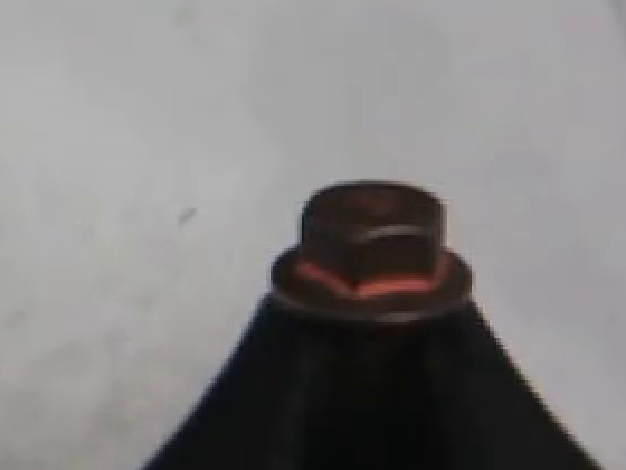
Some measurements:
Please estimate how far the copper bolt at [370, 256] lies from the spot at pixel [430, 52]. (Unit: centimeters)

Somewhere around 54.9 cm.

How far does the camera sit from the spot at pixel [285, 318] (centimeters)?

The spot at pixel [285, 318] sits about 10.8 cm away.

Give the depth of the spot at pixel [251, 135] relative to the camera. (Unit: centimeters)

Around 51.1 cm.

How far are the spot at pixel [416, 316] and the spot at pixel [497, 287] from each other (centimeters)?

Close to 50.3 cm.

